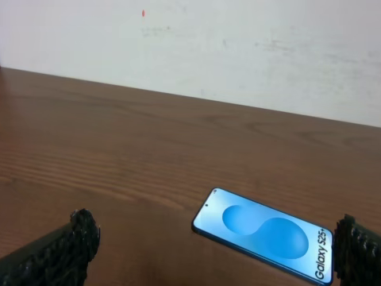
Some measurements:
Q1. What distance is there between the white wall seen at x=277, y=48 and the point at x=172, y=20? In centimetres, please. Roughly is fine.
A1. 23 cm

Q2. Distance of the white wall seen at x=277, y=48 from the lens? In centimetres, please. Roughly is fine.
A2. 53 cm

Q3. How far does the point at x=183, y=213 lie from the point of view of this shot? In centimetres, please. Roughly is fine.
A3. 32 cm

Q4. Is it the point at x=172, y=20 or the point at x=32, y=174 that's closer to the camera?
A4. The point at x=32, y=174

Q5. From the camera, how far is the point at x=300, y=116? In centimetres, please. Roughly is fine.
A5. 59 cm

